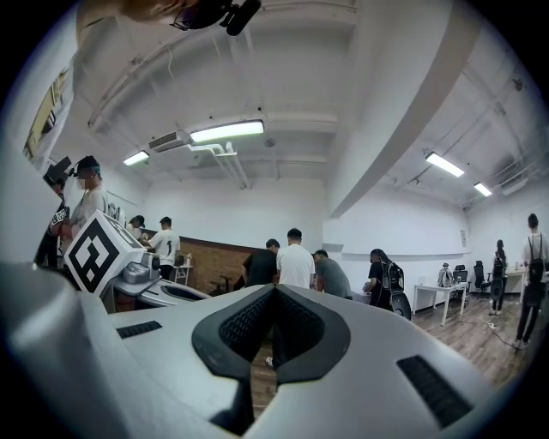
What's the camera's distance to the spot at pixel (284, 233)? I'd estimate 247 centimetres.
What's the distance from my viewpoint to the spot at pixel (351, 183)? Looks like 138 centimetres.
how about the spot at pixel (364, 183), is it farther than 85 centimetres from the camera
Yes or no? yes
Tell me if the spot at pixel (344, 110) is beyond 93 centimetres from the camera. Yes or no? yes
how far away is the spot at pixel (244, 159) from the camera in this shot The depth is 245 centimetres.
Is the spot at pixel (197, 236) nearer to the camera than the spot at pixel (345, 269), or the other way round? Pretty sure it's the spot at pixel (345, 269).
